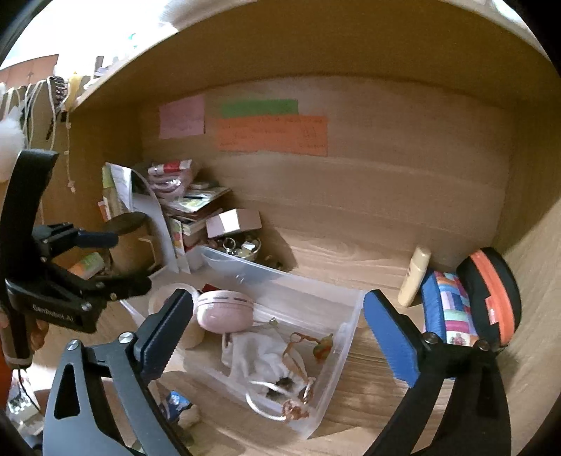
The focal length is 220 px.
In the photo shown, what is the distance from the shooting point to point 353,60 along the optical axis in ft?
0.61

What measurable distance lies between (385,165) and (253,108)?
0.23m

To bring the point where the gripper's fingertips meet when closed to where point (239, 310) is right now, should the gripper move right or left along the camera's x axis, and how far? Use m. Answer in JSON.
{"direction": "left", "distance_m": 0.038}

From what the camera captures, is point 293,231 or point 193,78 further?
point 293,231

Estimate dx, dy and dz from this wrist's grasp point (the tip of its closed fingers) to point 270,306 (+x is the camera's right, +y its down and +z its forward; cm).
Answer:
(-1.1, 7.2, 18.4)

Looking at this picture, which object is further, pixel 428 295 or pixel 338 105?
pixel 338 105

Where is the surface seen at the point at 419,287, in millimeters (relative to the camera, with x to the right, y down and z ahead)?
(224, 85, 280)

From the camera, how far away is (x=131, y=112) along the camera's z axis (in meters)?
0.40

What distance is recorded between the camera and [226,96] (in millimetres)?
330

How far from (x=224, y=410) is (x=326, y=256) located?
0.29 m

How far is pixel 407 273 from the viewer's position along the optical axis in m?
0.29

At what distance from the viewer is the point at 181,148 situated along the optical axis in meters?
0.41

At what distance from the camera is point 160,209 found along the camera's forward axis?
12.64 inches

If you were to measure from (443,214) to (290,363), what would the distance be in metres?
0.30

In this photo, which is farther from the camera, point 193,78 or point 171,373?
point 193,78

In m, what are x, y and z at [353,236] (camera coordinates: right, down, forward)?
(0.126, 0.006, 0.344)

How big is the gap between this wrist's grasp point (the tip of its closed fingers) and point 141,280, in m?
0.11

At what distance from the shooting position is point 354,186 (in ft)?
1.03

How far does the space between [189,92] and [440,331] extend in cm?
57.2

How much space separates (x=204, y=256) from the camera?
34.4 centimetres

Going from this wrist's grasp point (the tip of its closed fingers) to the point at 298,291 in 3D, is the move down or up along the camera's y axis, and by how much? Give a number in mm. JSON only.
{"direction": "down", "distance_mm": 39}

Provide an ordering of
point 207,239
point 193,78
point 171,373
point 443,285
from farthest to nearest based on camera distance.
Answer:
point 207,239 > point 193,78 > point 443,285 > point 171,373

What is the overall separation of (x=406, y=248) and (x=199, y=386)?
355 millimetres

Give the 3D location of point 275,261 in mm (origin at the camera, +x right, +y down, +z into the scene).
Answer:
(-4, 53, 402)

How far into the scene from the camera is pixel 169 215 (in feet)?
1.10

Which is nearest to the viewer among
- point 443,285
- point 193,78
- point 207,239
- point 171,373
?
point 171,373

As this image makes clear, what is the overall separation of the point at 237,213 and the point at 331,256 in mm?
176
